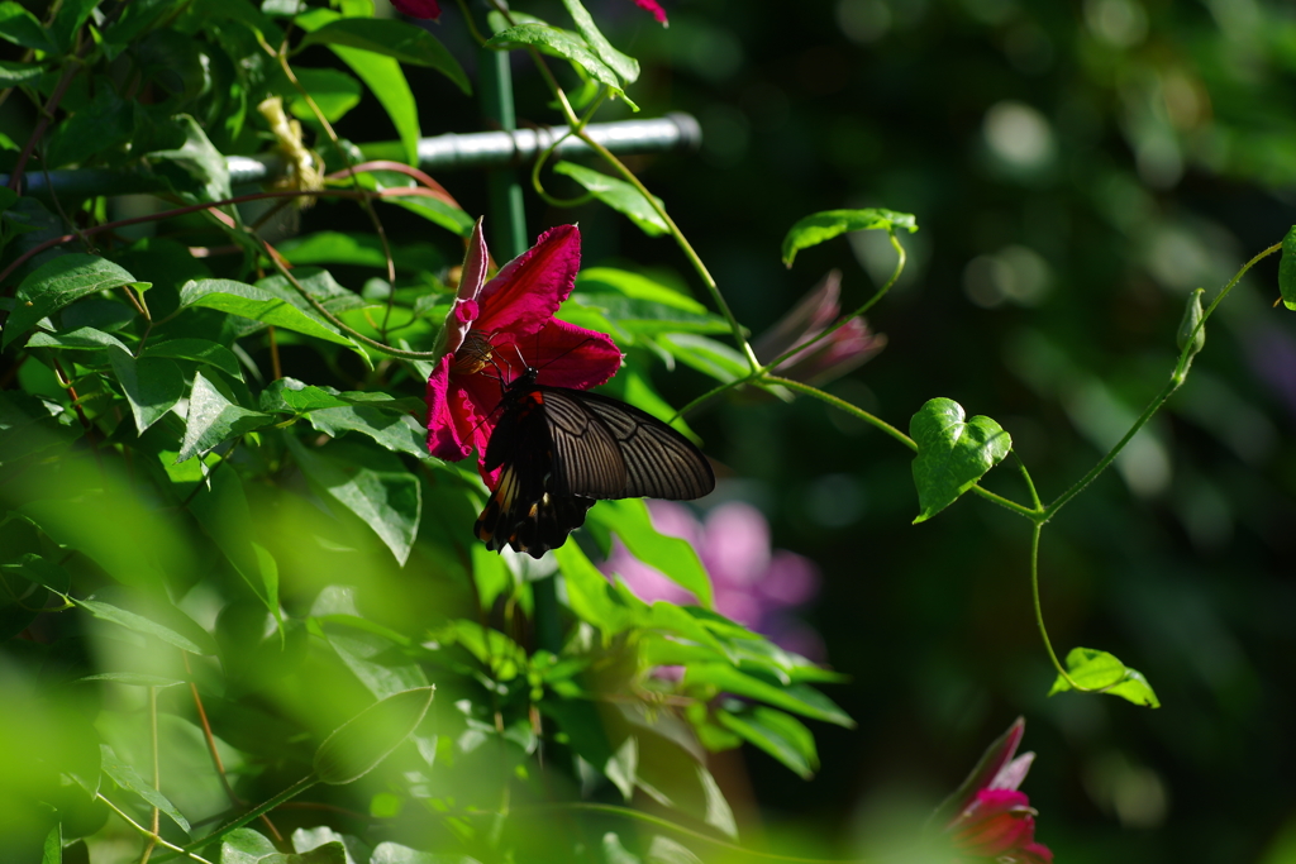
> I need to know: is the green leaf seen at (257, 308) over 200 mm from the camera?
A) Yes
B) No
A
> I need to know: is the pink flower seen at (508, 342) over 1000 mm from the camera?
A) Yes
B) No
B
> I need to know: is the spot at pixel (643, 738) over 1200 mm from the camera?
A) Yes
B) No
B
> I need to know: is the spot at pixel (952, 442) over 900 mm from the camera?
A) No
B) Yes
A
